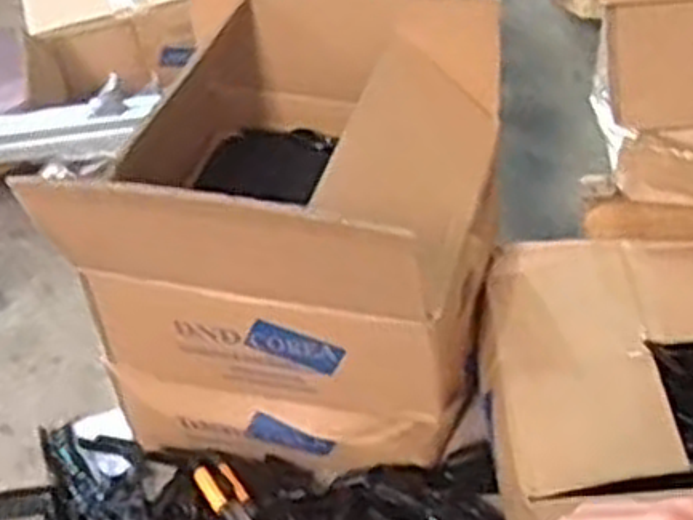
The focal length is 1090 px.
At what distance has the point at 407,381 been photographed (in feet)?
3.021

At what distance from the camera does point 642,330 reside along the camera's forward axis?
98.9 centimetres

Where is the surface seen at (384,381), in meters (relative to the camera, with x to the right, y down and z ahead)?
(0.034, 0.103, 0.930)

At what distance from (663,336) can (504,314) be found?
15.0cm

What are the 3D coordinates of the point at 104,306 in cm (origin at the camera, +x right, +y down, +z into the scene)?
(-20.3, 3.9, 97.4)

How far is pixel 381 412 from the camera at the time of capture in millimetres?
956

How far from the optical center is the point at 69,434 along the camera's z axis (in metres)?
1.146

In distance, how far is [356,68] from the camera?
1.035m

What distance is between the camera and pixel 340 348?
912 mm

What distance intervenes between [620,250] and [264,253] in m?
0.411

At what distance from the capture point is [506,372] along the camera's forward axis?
3.171 feet

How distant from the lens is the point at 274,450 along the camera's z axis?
105.4 centimetres

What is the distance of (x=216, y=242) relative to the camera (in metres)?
0.832

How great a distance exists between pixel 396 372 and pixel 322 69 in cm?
31.4

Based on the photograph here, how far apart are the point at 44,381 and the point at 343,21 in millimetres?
507

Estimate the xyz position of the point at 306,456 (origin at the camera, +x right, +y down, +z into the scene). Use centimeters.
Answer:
(-3.5, 18.4, 104.5)
